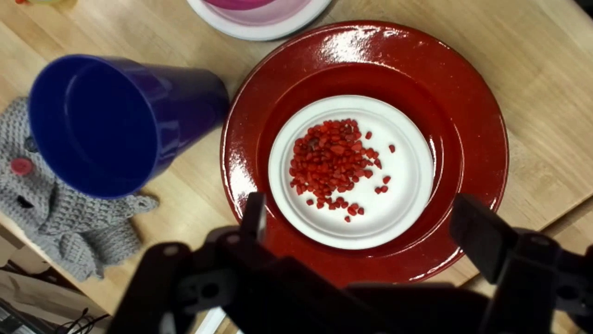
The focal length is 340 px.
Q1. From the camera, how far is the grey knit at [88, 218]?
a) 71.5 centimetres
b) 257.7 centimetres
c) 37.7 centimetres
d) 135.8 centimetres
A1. c

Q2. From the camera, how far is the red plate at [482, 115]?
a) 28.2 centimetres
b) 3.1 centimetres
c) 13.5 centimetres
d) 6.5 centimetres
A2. a

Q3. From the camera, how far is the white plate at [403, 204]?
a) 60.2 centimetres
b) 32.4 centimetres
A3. b

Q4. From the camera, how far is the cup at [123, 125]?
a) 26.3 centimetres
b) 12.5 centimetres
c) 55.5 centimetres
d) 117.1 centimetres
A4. a

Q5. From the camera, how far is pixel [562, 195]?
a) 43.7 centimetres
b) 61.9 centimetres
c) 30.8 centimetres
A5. c

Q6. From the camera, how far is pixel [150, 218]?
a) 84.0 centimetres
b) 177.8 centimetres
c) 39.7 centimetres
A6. c

